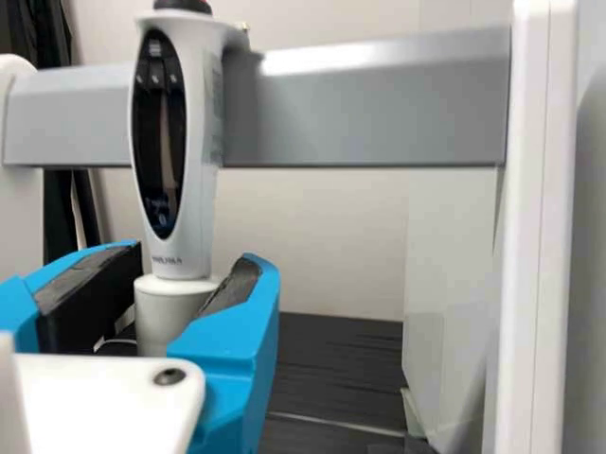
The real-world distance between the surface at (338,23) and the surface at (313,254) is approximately 43.8 cm.
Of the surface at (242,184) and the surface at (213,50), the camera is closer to the surface at (213,50).
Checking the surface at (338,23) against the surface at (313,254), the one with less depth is the surface at (338,23).
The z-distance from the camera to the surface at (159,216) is 15.5 cm.
